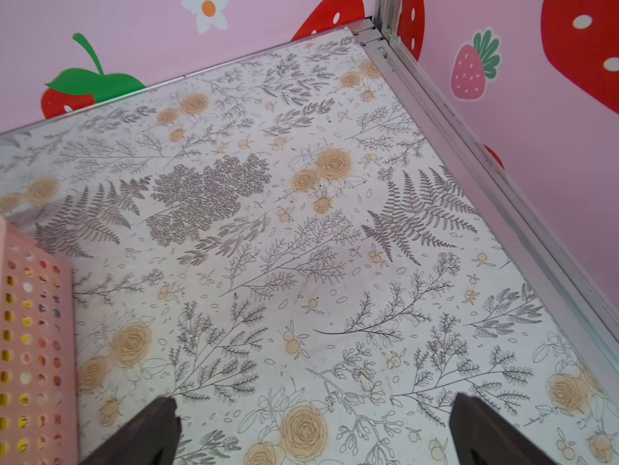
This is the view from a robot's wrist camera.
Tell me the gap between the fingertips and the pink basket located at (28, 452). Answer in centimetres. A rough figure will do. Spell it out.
Twenty-six centimetres
